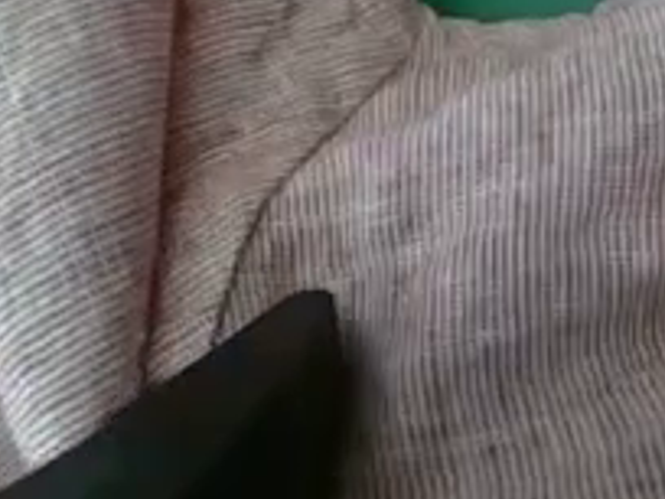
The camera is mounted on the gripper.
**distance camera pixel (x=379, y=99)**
Approximately 132mm.

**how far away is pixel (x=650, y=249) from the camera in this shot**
About 112mm.

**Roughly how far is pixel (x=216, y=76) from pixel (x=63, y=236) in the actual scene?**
Roughly 28mm.

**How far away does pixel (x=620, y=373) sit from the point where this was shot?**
I'd estimate 113mm.

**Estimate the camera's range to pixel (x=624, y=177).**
Pixel (x=624, y=177) sits about 112mm away.

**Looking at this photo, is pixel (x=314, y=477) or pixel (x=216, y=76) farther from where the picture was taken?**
Pixel (x=216, y=76) lies farther out.

